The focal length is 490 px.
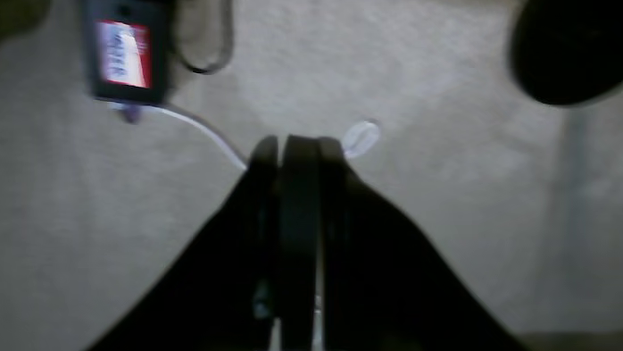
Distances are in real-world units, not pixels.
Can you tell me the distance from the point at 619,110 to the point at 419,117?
17.0 cm

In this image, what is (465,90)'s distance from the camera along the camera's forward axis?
39.8 centimetres

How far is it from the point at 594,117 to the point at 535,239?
0.132 metres

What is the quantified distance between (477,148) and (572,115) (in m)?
0.081

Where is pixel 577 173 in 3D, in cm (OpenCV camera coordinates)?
(24.1, -0.1, 44.6)

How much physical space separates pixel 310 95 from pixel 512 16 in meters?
0.159

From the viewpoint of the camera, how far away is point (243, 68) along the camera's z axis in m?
0.378

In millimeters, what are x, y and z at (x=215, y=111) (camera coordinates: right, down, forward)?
(-77, -50, 397)

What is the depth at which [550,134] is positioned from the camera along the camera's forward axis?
1.390ft

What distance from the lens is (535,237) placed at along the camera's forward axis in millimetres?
483

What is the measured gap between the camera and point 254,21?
361 millimetres

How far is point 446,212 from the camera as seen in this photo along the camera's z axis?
0.459 metres

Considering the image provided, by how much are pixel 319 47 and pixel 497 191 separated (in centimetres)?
21.3

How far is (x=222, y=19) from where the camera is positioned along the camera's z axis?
36.0 centimetres

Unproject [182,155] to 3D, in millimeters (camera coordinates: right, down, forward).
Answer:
(-110, -16, 419)

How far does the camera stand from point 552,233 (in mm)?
483

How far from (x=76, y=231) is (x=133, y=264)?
62mm

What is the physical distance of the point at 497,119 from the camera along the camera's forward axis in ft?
1.356

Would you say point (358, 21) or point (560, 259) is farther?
point (560, 259)
